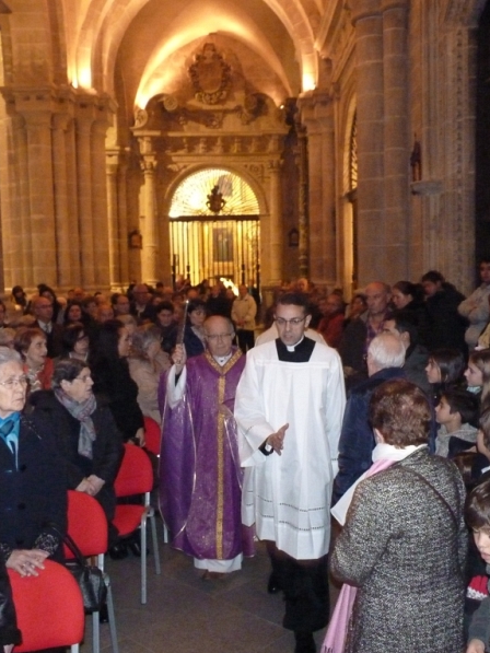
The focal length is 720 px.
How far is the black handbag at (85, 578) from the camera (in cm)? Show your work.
Edge pixels: (67, 534), (99, 611)
Actual size ≈ 35.1 cm
Apparent size = √((99 - 67)² + (611 - 534)²) = 83 px
Distance from the camera = focal length × actual size / apparent size = 720 × 35.1 / 83 = 304.5 cm
